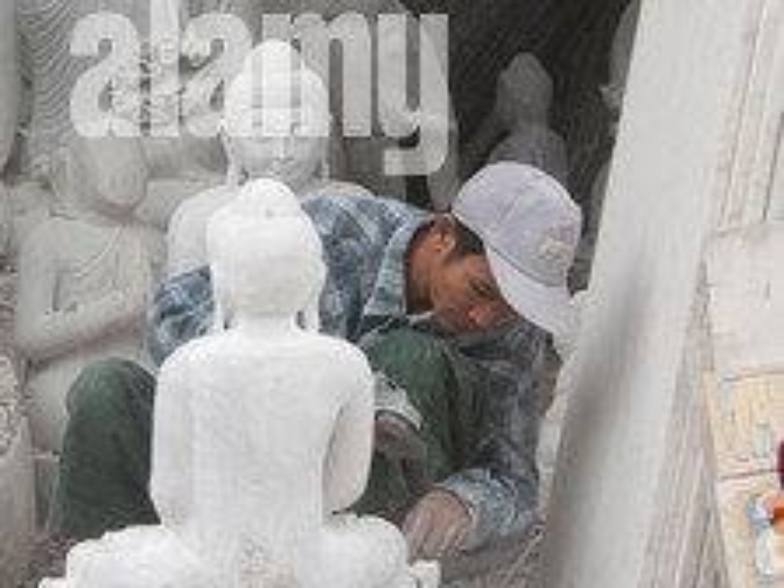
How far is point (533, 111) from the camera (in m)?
10.242
